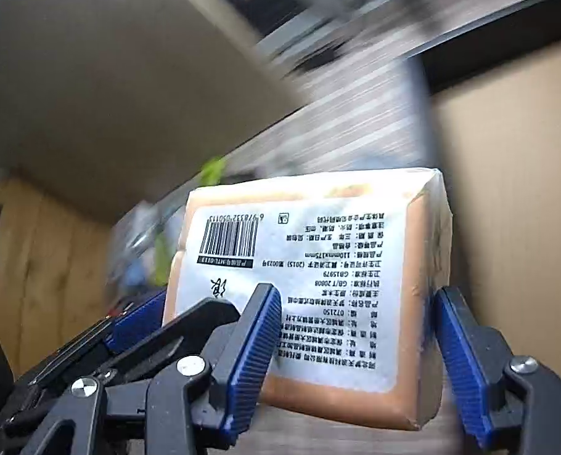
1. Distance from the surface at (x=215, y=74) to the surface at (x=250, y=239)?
The actual distance between the surface at (x=250, y=239) and the surface at (x=215, y=74) is close to 33.1 centimeters.
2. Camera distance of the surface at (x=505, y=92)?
The range from the camera to the surface at (x=505, y=92) is 27.9 centimeters.
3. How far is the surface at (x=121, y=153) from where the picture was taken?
From where the picture was taken, the surface at (x=121, y=153) is about 54.8 centimeters away.
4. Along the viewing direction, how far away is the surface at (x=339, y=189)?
From the viewpoint of this photo, the surface at (x=339, y=189) is 11.9 centimeters away.
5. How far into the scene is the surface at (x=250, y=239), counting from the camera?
The surface at (x=250, y=239) is at a depth of 13.3 centimeters.
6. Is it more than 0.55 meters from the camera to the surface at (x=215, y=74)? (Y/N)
N
